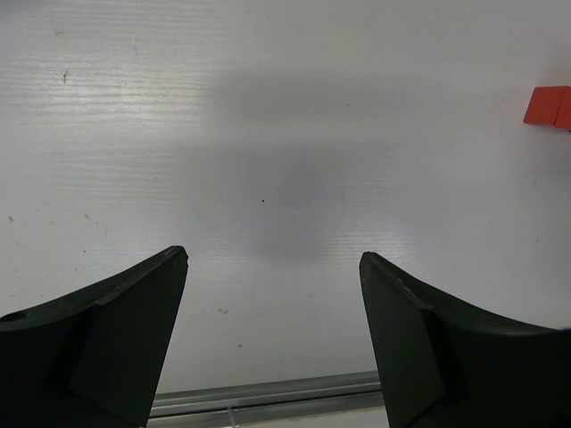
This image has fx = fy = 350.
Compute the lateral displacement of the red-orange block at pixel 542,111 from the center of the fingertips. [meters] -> My estimate is 0.216 meters to the right.
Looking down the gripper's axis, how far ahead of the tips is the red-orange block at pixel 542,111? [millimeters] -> About 168 millimeters, forward only.
